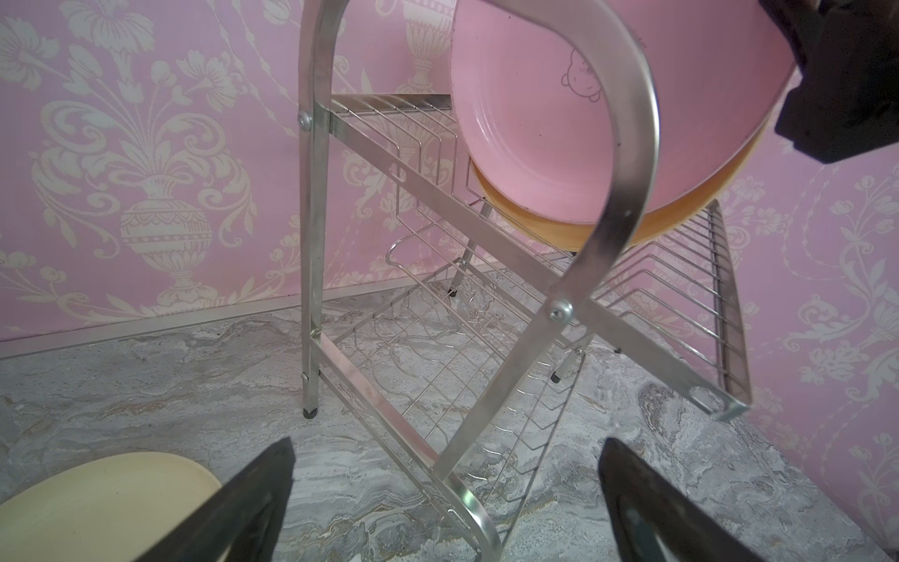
Is the yellow plate located at <104, 510>'s pixel x-coordinate greater than half the image width? Answer in JSON.
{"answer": "no"}

To drag the yellow plate located at <104, 510> away from the centre of the photo, which way should it be pulled, right or left? Answer in JSON.
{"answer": "left"}

